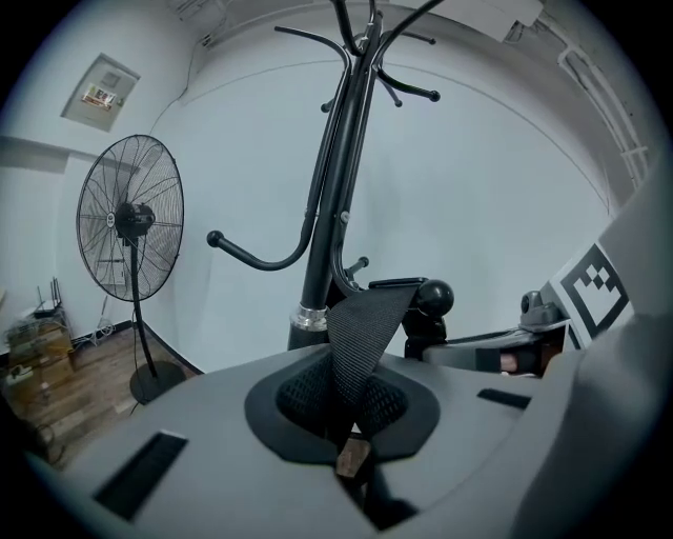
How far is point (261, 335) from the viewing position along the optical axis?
2.308 feet

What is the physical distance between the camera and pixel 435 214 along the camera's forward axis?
551 mm

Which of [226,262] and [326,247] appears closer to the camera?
[326,247]

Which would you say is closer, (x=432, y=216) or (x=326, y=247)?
(x=326, y=247)

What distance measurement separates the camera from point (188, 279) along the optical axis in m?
0.768

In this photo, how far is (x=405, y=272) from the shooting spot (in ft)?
1.909

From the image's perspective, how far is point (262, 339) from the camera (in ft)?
2.313

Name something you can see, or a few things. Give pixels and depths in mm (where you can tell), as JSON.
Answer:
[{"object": "black woven strap", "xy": [363, 327]}, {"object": "coat rack", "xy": [331, 212], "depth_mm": 168}, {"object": "standing fan", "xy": [129, 222]}]

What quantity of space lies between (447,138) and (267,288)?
1.074 meters

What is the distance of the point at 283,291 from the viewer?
2.175 feet

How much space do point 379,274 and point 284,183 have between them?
0.551m

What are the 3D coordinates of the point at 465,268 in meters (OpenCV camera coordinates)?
(0.528, 0.004, 0.548)

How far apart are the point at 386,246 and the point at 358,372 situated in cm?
55.2

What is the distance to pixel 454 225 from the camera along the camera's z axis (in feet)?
1.781

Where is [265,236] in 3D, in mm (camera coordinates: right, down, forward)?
(-308, -139, 654)

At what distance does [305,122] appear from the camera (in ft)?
1.951

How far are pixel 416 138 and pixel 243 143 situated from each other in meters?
0.857
